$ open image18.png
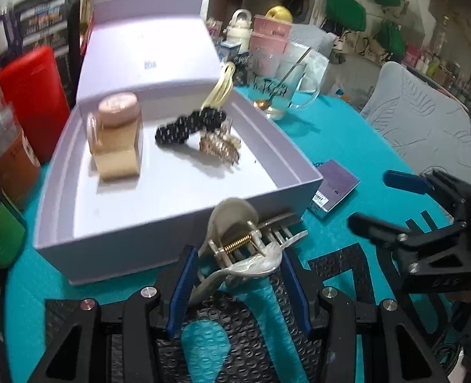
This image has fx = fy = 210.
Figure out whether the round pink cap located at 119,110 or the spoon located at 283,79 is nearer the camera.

It looks like the round pink cap is nearer.

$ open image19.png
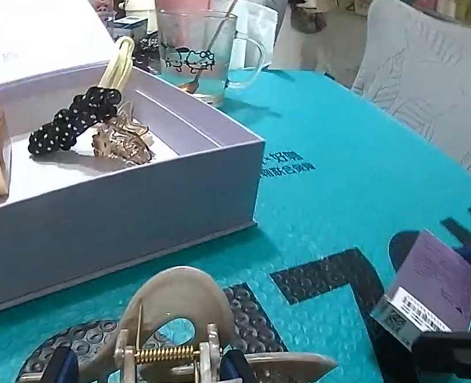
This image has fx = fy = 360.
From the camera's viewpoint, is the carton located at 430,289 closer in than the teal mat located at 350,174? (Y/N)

Y

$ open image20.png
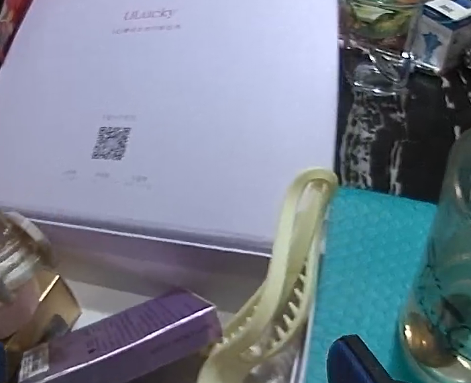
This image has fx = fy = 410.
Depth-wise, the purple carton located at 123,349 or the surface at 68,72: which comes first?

It looks like the purple carton located at 123,349 is nearer.

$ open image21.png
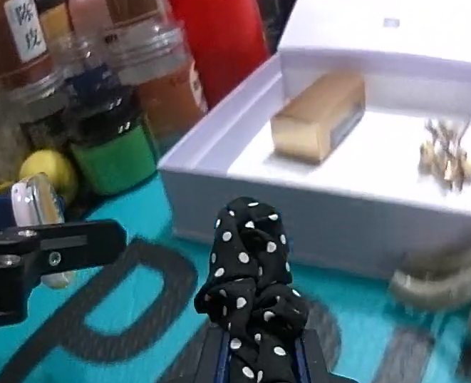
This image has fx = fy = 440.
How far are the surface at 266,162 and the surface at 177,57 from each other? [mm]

Close to 128 millimeters.

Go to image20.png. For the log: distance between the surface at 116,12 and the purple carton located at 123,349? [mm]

approx 202 millimeters

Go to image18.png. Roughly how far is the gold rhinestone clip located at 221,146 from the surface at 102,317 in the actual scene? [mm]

Best guess: 202 millimeters.

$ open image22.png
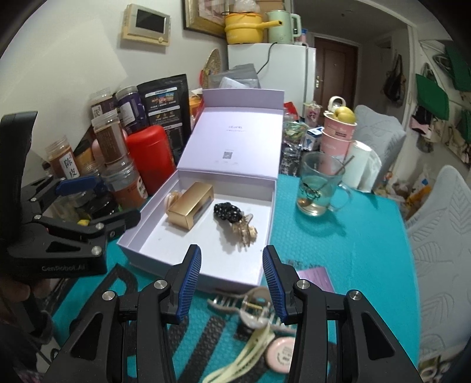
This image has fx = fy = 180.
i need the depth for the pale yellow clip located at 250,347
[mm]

That's 160 millimeters.

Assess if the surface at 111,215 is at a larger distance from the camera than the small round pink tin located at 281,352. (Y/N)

N

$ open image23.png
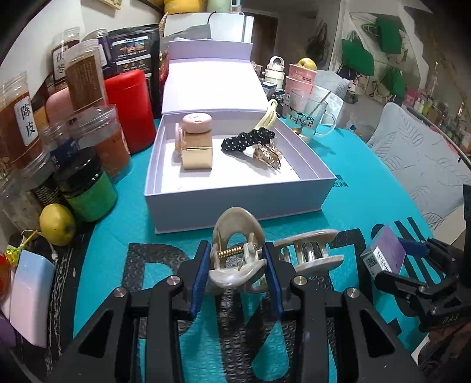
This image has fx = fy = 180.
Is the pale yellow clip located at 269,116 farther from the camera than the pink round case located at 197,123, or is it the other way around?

The pale yellow clip, it's more distant.

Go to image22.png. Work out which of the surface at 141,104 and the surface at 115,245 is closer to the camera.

Should be the surface at 115,245.

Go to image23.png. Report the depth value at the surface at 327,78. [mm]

It's about 614 millimeters away.

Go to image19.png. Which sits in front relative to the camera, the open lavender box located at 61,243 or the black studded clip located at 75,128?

The open lavender box sits closer.

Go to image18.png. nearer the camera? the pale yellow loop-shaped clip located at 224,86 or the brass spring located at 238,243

The closer one is the brass spring.

